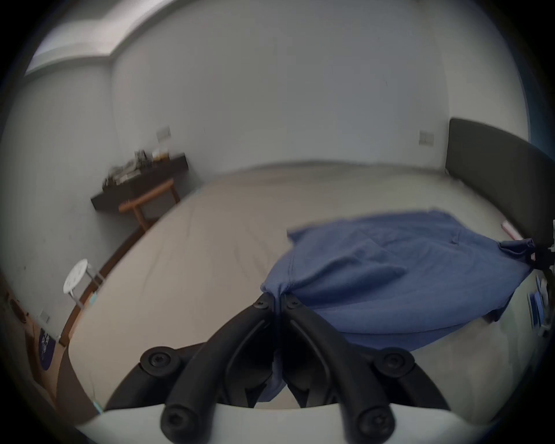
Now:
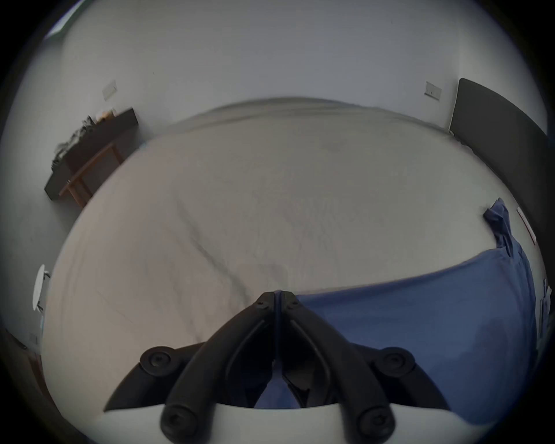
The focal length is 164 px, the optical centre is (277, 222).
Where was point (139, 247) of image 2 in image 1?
[226, 254]
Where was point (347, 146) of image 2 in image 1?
[346, 204]
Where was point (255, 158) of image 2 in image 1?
[290, 213]
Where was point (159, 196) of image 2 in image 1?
[233, 230]
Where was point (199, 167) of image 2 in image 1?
[256, 215]
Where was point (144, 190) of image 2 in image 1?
[218, 225]
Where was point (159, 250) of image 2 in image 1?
[242, 256]
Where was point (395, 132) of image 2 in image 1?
[388, 185]
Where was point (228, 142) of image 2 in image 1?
[271, 200]
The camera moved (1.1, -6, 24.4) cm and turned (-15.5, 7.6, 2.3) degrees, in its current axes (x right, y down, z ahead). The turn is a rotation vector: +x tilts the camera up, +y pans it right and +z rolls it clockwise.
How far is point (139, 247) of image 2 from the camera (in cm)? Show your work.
Match in image 1: (226, 254)
Lens distortion: too large to triangulate
Depth ~ 19.6 cm
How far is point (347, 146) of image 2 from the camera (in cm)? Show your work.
Match in image 1: (346, 204)
Lens distortion: too large to triangulate
Depth ~ 35.3 cm
